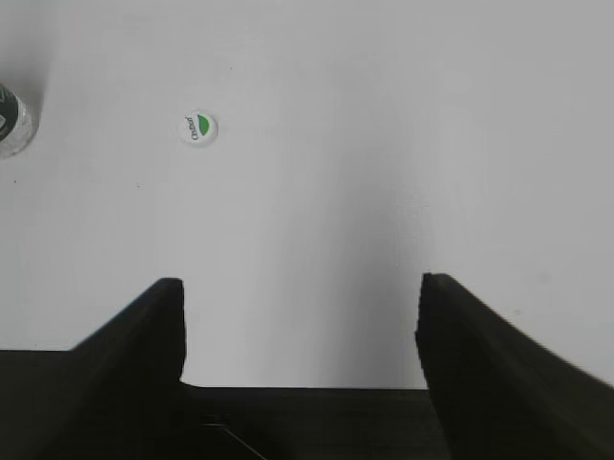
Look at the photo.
From the camera's viewpoint, the farther of point 480,430 and point 163,240 is point 163,240.
In camera coordinates, point 190,76 has a depth of 0.422m.
Going straight from point 480,430 to point 107,277 covers 0.338m.
Looking at point 168,343 and point 107,277, the one further back is point 107,277.
The distance from the camera to point 152,149 minus the distance to point 56,398 comes out to 0.330m.
